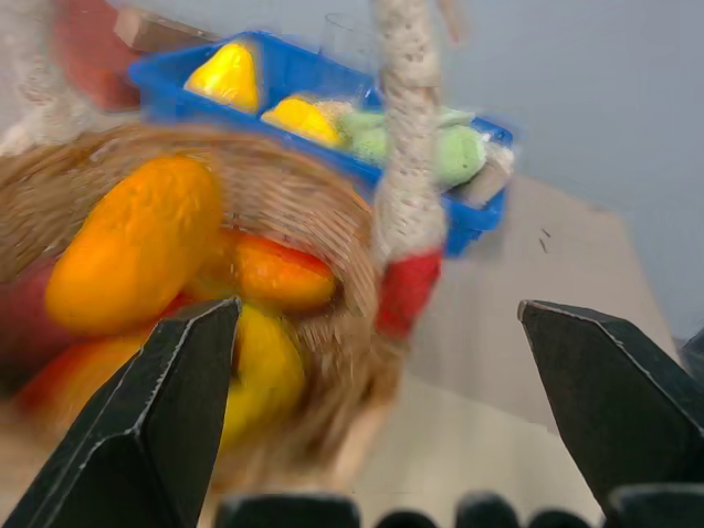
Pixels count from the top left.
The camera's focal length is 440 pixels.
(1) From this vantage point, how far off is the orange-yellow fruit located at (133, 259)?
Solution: ~17.5 centimeters
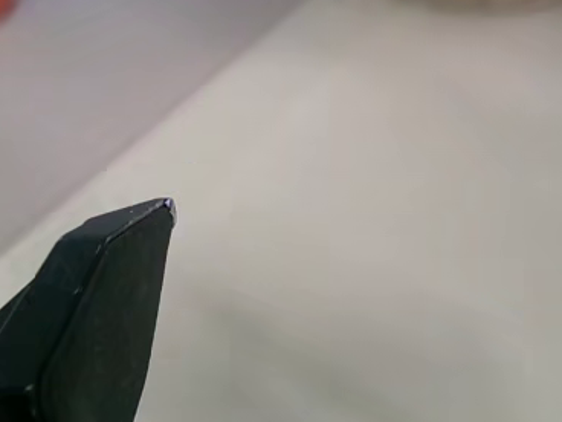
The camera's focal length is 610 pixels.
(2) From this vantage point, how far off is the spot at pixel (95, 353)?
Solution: ~7.2 centimeters
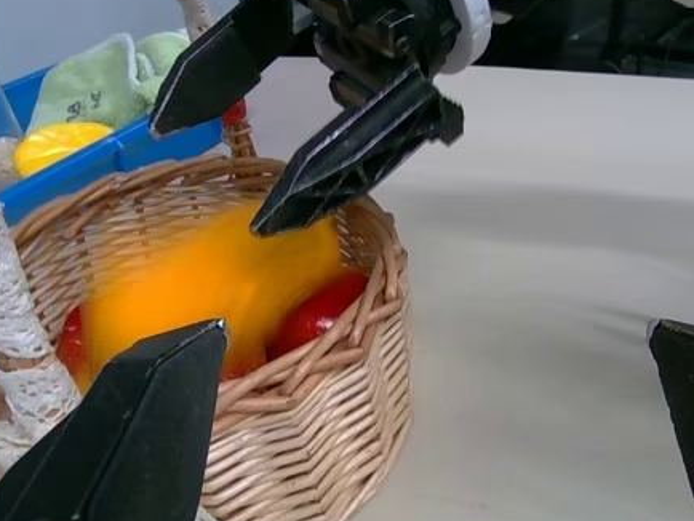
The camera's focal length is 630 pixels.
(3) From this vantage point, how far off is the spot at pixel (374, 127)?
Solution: ~19.8 centimeters
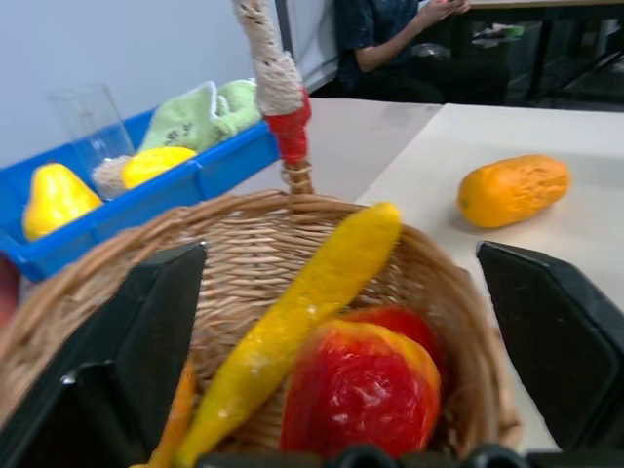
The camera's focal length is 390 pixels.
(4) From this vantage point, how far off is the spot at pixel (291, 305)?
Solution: ~20.9 centimeters
